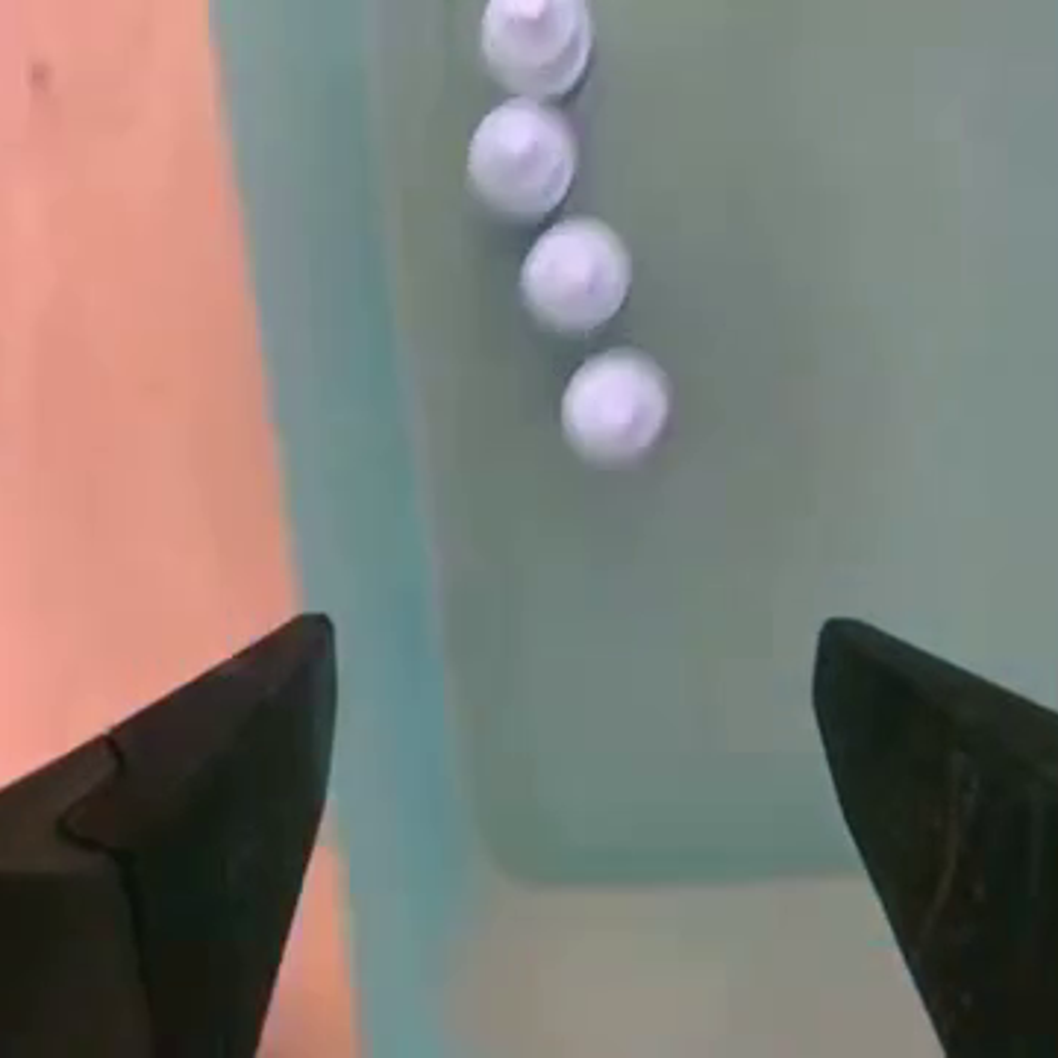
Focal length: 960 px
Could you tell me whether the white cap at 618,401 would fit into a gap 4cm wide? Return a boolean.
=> True
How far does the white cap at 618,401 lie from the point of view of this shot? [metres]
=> Somewhere near 0.157m.
